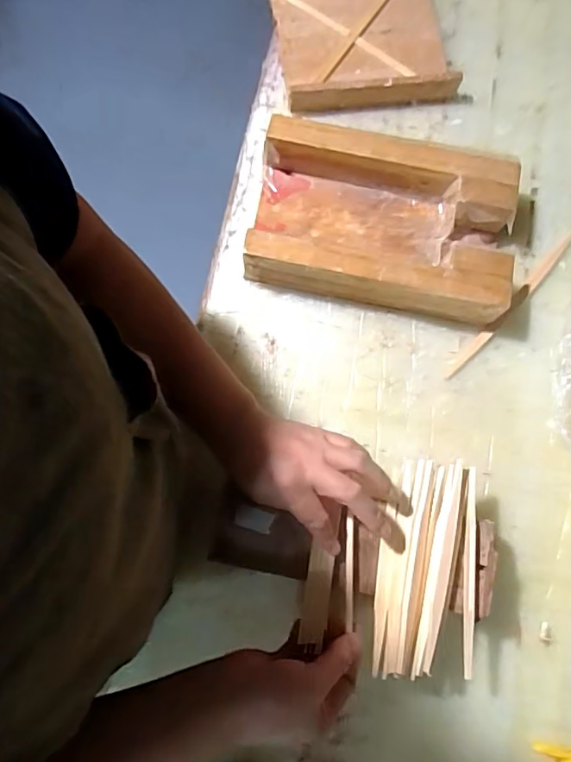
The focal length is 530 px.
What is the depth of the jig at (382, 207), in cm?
56.4
